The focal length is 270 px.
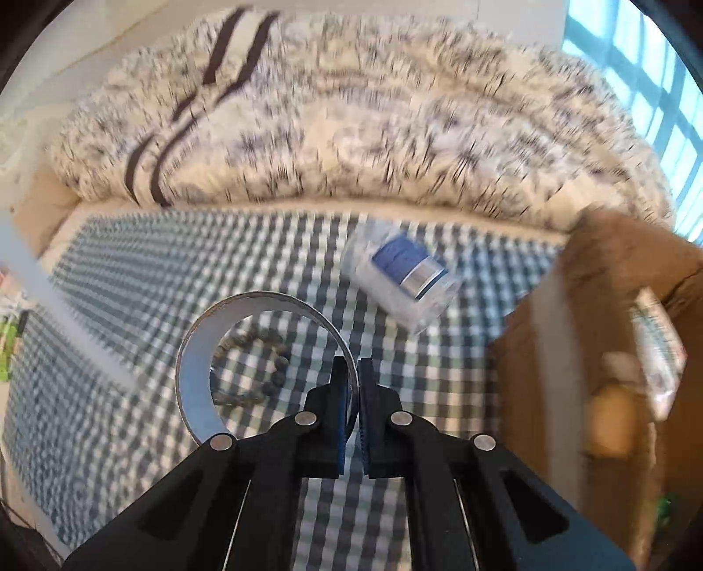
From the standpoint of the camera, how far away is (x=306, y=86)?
41.8 cm

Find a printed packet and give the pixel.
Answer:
[659,343]

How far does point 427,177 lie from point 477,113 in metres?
0.168

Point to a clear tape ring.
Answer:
[193, 374]

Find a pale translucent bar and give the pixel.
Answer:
(48, 303)

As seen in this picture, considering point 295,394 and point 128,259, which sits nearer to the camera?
point 295,394

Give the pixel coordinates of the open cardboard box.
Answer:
[606,308]

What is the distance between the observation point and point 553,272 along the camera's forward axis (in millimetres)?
111

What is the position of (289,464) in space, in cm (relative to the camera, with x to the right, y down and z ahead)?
(-1.6, 4.5, 6.1)

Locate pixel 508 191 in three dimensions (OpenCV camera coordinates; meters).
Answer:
(0.174, -0.114, 0.248)

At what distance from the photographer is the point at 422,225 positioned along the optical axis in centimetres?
27.7

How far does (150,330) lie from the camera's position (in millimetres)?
232

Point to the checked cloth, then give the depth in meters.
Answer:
[132,281], 0.275 meters

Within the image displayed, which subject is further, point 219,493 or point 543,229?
point 543,229

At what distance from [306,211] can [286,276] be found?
91 mm

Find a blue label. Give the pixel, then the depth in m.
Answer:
(402, 275), 0.190 m

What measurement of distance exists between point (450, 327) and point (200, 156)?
39.6 cm

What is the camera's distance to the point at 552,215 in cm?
24.3

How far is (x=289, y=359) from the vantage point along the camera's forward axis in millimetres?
214

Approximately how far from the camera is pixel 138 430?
17.1 centimetres

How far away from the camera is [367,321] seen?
0.229 meters

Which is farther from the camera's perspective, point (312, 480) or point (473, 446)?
point (312, 480)

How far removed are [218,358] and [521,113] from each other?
1.664 feet
